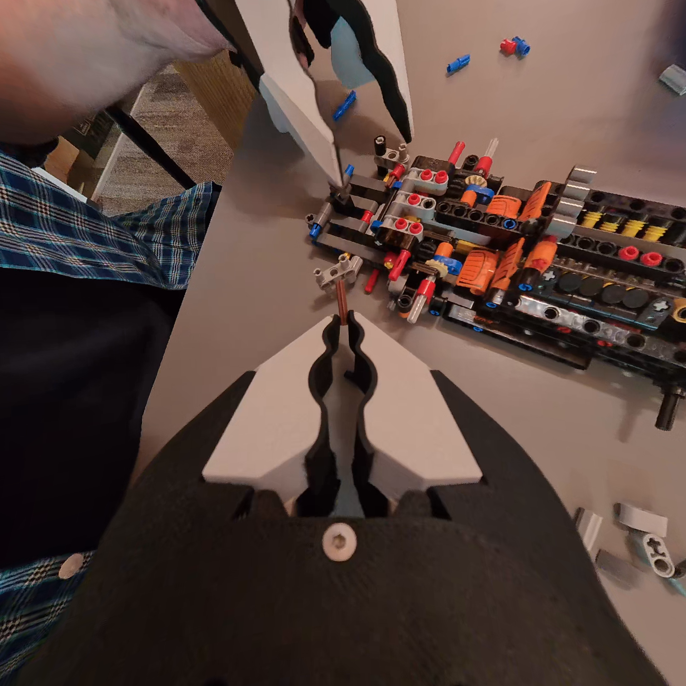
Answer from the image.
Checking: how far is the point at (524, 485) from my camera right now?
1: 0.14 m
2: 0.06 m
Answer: 2: 0.06 m
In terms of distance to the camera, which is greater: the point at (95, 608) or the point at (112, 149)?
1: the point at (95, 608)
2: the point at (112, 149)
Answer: 2: the point at (112, 149)
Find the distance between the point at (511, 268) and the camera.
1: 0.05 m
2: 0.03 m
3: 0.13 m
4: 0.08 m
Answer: 3: 0.13 m
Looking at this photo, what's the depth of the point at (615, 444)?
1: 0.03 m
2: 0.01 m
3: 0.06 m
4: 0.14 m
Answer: 4: 0.14 m
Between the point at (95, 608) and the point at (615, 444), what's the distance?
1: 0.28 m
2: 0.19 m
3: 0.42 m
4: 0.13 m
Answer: 2: 0.19 m
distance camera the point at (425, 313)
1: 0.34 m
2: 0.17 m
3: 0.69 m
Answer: 2: 0.17 m
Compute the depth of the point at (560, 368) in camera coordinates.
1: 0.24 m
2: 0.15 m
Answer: 2: 0.15 m
